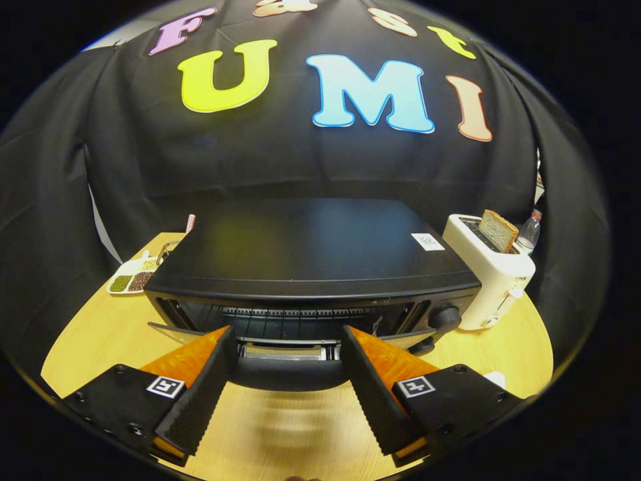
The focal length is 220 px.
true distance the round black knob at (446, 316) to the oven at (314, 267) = 141 mm.
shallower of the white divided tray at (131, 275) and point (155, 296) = Point (155, 296).
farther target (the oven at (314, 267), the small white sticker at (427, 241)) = The small white sticker.
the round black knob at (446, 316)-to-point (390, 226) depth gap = 94 mm.
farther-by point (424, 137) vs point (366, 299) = 366 mm.
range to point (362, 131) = 518 mm.
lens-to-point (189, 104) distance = 426 mm.
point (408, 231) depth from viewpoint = 252 mm.
